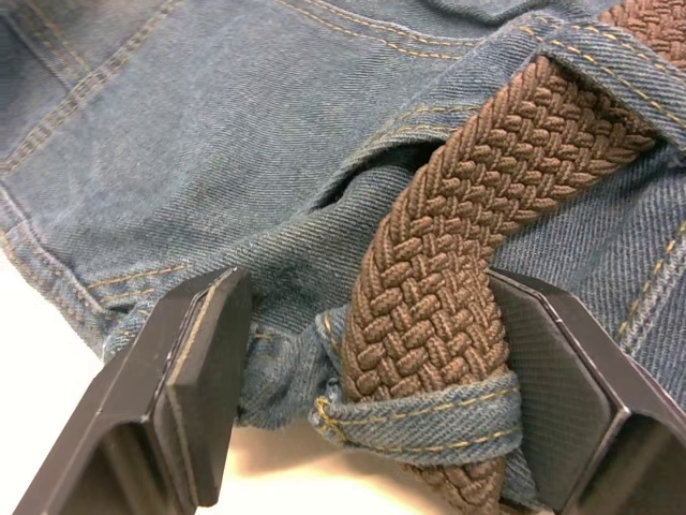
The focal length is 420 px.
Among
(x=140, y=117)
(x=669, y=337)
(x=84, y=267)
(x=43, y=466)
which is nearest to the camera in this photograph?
(x=43, y=466)

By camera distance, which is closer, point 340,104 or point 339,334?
point 339,334

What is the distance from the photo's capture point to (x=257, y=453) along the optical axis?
10.5cm

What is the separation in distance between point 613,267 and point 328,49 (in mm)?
106

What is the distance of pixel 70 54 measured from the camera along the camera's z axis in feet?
0.555

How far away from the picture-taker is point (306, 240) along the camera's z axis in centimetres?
9.6

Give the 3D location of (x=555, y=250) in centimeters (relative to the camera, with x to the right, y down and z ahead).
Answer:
(4.8, -0.1, 9.5)

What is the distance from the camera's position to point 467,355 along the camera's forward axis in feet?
0.253

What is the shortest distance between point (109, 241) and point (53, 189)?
0.135 feet

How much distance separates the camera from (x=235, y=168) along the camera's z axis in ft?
0.403

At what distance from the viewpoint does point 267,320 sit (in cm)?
10.0

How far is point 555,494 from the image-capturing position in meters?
0.067

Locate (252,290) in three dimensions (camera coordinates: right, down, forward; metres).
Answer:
(-0.021, 0.008, 0.098)

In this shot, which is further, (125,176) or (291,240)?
(125,176)

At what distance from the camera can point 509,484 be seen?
0.245 ft

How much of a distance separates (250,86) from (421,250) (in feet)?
0.294

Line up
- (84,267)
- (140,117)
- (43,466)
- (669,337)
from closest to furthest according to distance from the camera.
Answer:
1. (43,466)
2. (669,337)
3. (84,267)
4. (140,117)

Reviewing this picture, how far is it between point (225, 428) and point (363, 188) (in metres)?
0.056

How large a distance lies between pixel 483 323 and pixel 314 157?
66mm

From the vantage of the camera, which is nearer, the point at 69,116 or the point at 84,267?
the point at 84,267

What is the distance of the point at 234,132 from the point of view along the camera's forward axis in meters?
0.130

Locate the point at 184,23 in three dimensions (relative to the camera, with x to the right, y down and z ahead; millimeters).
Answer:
(-61, -90, 164)

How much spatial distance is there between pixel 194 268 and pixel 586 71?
9.6 centimetres
